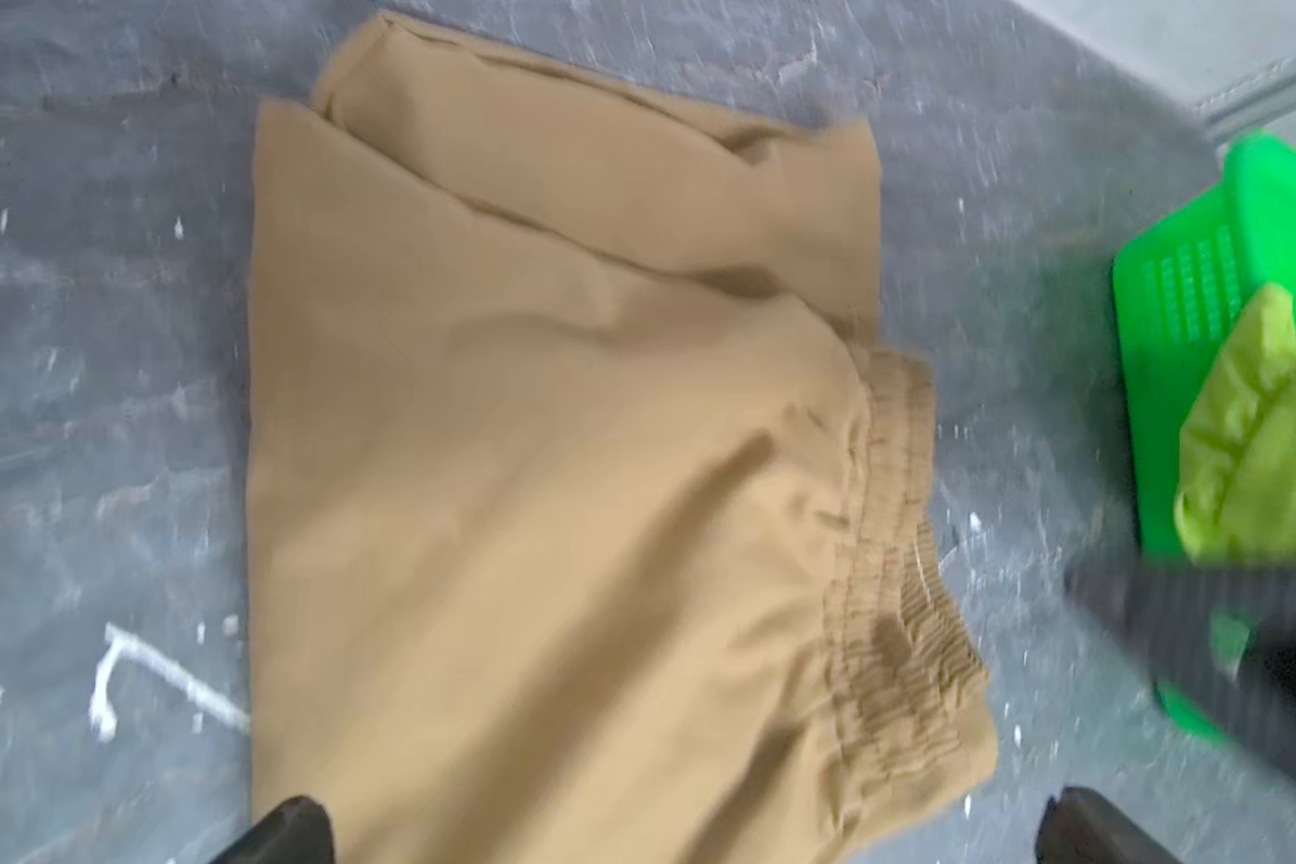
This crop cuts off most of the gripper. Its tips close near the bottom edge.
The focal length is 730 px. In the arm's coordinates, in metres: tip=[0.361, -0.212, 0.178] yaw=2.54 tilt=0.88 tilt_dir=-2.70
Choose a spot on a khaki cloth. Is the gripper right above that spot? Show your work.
Khaki cloth: pixel (616, 666)
Spot straight below the gripper: (434, 742)
Gap right in the picture ≈ 0.053 m
Gap up in the picture ≈ 0.018 m
Picture right, in the arm's axes = (cos(yaw), sin(yaw)) = (cos(2.54), sin(2.54)) = (-0.824, 0.566)
Picture up, in the arm's axes = (-sin(yaw), cos(yaw)) = (-0.566, -0.824)
Move = gap right * picture right + gap up * picture up = 0.053 * (-0.824, 0.566) + 0.018 * (-0.566, -0.824) = (-0.054, 0.015) m
Goal = tip + move = (0.361, -0.212) + (-0.054, 0.015) = (0.307, -0.197) m
Distance to move = sqrt((-0.054)^2 + 0.015^2) = 0.056 m
Lined up (within 0.02 m)? 0.056 >= 0.02, so no
